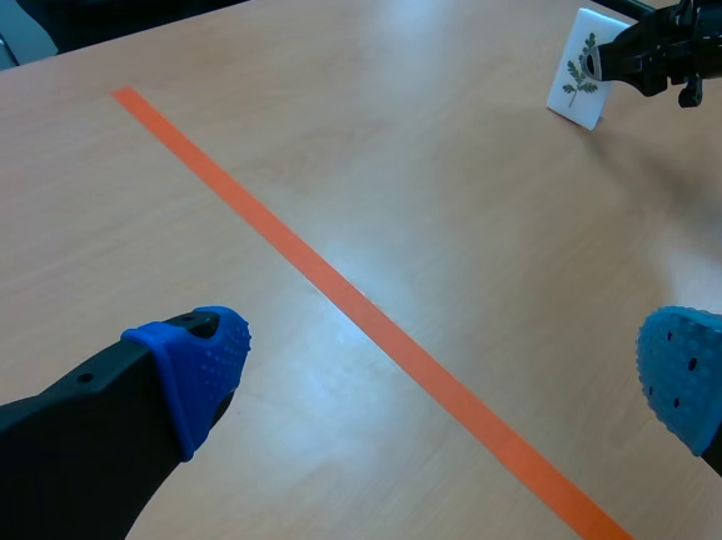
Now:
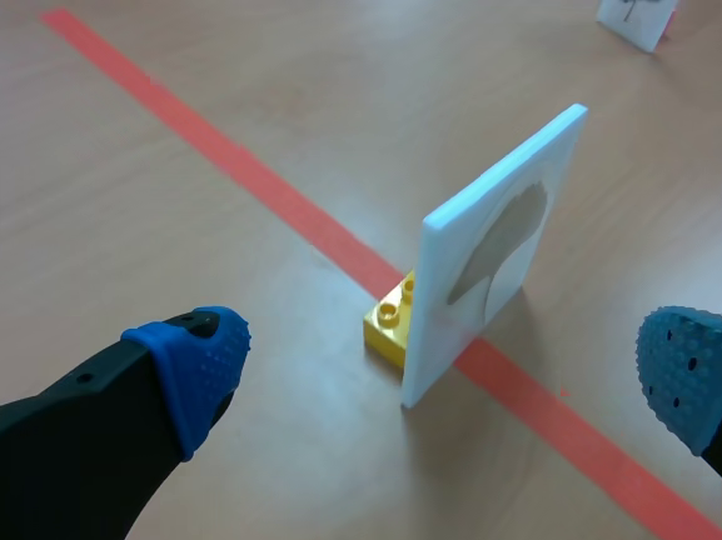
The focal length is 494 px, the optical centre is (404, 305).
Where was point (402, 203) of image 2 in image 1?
[375, 249]
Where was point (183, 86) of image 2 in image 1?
[217, 151]
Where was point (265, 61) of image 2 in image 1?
[281, 133]
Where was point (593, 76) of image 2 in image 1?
[537, 152]
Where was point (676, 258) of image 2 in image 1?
[575, 298]
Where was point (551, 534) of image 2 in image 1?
[454, 483]
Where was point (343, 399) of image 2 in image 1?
[320, 387]
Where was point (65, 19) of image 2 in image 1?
[131, 94]
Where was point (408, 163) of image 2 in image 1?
[383, 218]
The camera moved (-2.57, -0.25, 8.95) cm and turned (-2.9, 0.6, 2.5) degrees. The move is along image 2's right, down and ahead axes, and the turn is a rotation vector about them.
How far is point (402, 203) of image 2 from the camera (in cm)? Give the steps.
Match in image 1: (375, 249)
Lens distortion: small
Corrected for the turn = (375, 249) rotated by (2.9, -0.6, -2.5) degrees = (367, 225)
Parallax in x = 367 - 402 = -35 px
Pixels from centre = 367 - 404 = -37 px
Depth = (focal length · move right - pixels from centre · move ahead) / parallax = (494 · (-2.57) - (-37) · 8.95) / (-35) = (-1269.58 - (-331.15)) / (-35) = -938.43 / (-35) = 26.8 cm
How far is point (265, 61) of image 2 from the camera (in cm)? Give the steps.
Match in image 1: (281, 133)
Lens distortion: small
Corrected for the turn = (281, 133) rotated by (2.9, -0.6, -2.5) degrees = (265, 110)
Parallax in y = 110 - 61 = 49 px
Pixels from centre = 110 - 305 = -195 px
Depth = (focal length · move down - pixels from centre · move ahead) / parallax = (494 · (-0.25) - (-195) · 8.95) / 49 = (-123.5 - (-1745.25)) / 49 = 1621.75 / 49 = 33.1 cm
